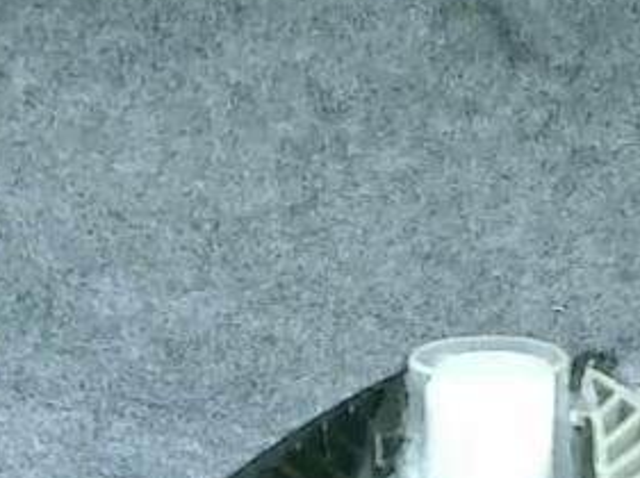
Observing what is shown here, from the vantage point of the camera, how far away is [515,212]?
0.248 meters

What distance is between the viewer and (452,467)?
123 millimetres

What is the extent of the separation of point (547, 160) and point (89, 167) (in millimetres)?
115

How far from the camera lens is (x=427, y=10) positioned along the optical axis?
0.252 metres

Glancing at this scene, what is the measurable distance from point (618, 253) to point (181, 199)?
11.0 centimetres

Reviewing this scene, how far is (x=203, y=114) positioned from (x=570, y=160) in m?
0.092

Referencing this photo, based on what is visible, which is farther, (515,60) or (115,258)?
(115,258)

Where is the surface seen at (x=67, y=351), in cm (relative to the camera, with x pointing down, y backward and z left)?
(2.9, -27.2, 6.4)

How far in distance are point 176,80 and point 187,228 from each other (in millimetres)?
37

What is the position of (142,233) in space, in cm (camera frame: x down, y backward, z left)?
(-0.1, -26.8, 4.4)

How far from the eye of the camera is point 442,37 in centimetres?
25.1

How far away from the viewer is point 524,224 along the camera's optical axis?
24.8 cm

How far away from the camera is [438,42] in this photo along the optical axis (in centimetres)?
25.2

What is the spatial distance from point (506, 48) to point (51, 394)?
0.475ft

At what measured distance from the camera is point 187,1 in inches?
10.42

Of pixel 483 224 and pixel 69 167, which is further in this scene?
pixel 69 167

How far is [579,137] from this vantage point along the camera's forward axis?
24.5cm

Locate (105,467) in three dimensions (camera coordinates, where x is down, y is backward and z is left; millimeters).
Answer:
(58, -270, 54)

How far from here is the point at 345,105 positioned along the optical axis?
0.842ft

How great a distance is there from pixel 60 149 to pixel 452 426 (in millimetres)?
176

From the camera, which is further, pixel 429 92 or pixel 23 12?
pixel 23 12
